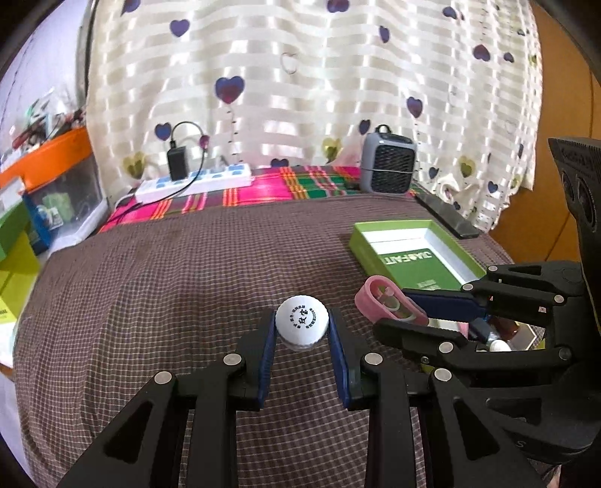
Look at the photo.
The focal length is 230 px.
1. I want to know how far the spot at pixel (x=399, y=359) is from the camera. (Unit: inches) Round it. Answer in a sentence.
The picture puts the spot at pixel (x=399, y=359) at a depth of 7 in.
2. Which is nearer to the camera, would you say: the spot at pixel (x=329, y=352) or the spot at pixel (x=187, y=138)? Answer in a sentence.
Of the spot at pixel (x=187, y=138) and the spot at pixel (x=329, y=352), the one nearer the lens is the spot at pixel (x=329, y=352).
3. Find the distance between the spot at pixel (x=274, y=378) and the spot at pixel (x=399, y=359). (Unit: inches) Round it. Answer in a sentence.
The spot at pixel (x=399, y=359) lies at a distance from the spot at pixel (x=274, y=378) of about 4 in.
4. Find the depth of the spot at pixel (x=293, y=200). (Unit: inches) Round it. Answer in a sentence.
The spot at pixel (x=293, y=200) sits 16 in from the camera.
